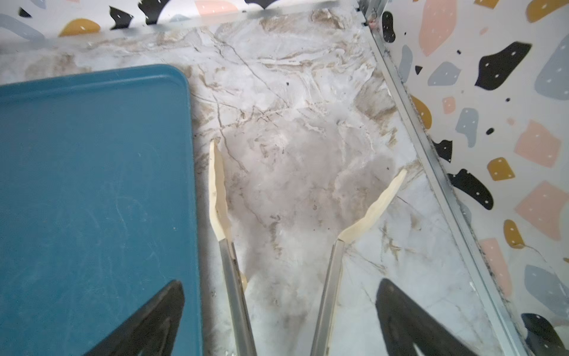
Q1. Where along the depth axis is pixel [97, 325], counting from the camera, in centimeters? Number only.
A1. 15.5

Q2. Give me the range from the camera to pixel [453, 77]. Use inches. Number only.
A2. 9.1

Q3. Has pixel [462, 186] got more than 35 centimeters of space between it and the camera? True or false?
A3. false

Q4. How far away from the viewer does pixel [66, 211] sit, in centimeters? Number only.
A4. 18.1

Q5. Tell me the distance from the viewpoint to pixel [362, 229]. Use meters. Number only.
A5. 0.182

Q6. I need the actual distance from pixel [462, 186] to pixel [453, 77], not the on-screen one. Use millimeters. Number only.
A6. 120

